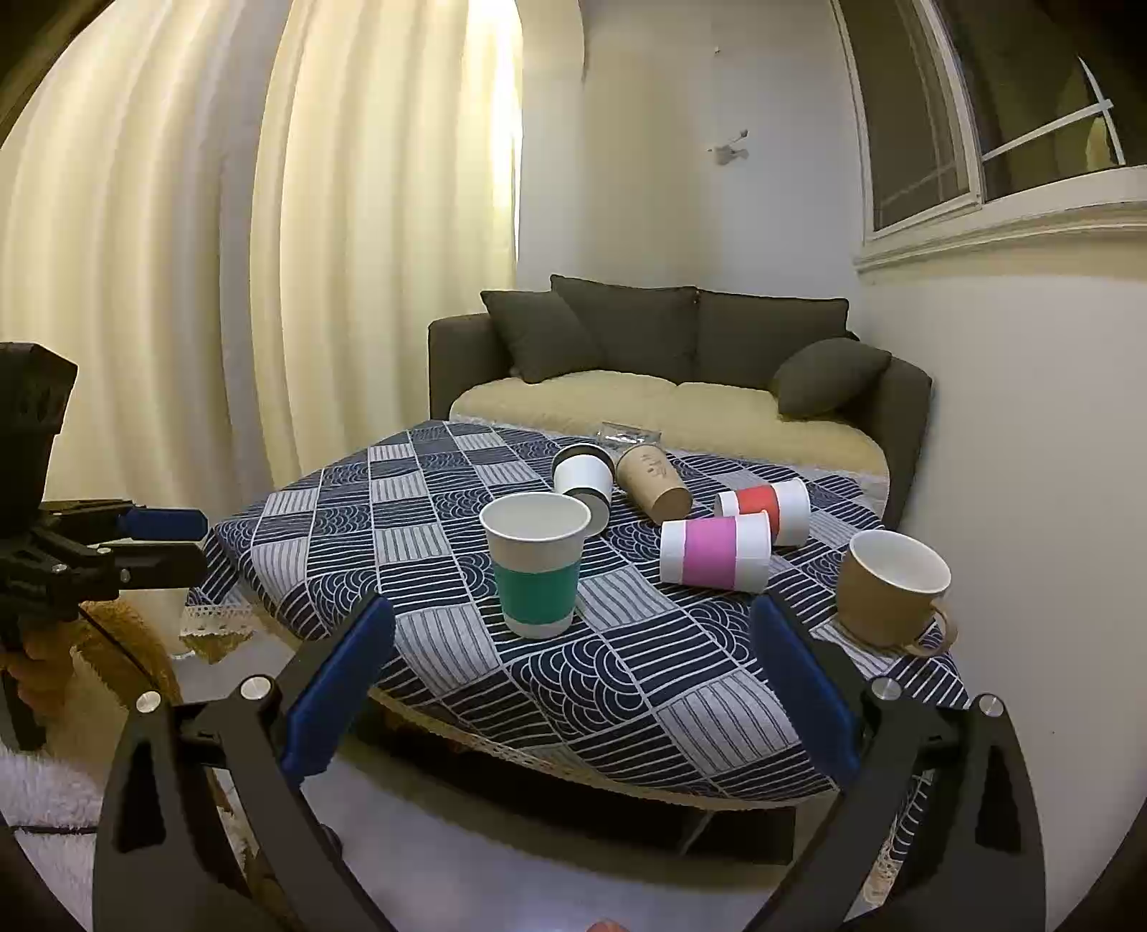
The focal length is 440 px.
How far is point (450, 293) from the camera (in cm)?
150.2
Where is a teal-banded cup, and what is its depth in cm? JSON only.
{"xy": [535, 532], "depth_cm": 30.0}
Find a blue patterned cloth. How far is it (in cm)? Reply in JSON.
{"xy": [654, 694], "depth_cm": 26.3}
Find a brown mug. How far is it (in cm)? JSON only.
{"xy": [886, 590], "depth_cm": 25.6}
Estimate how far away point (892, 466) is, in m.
0.861
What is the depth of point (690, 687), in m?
0.263
